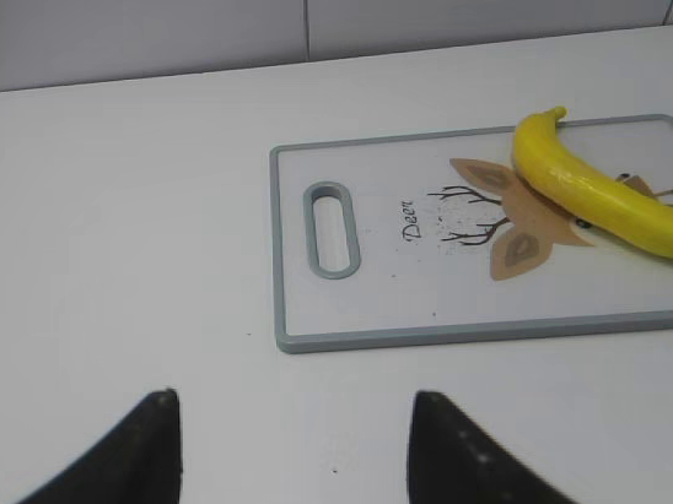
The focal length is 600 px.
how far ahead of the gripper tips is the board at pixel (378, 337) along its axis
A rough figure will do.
Around 27 cm.
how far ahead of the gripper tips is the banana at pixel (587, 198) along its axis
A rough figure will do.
Around 34 cm.
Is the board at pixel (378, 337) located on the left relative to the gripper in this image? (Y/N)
N.
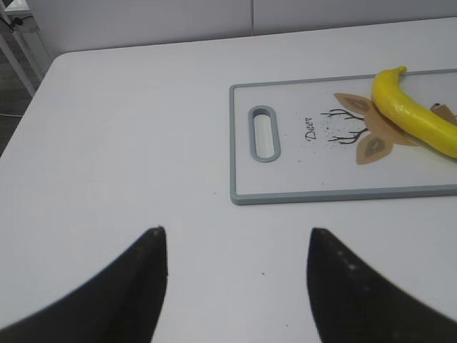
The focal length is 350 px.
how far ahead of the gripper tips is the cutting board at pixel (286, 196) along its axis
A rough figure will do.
Around 27 cm.
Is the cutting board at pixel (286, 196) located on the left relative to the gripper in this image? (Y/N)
N.
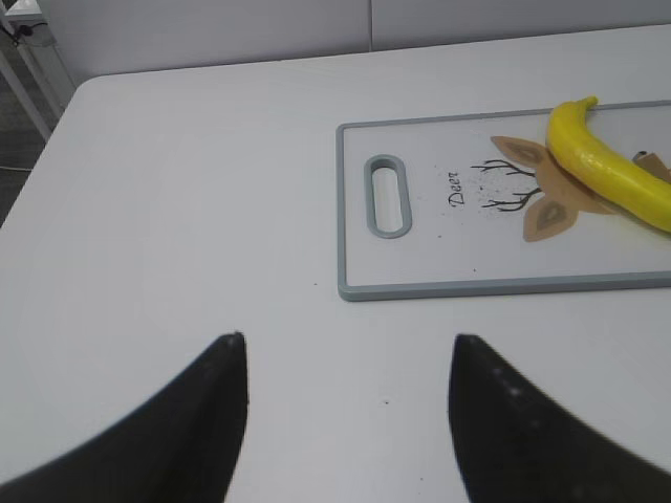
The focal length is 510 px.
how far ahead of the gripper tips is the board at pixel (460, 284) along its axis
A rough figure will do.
Around 27 cm.
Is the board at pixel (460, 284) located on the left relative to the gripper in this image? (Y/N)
N.
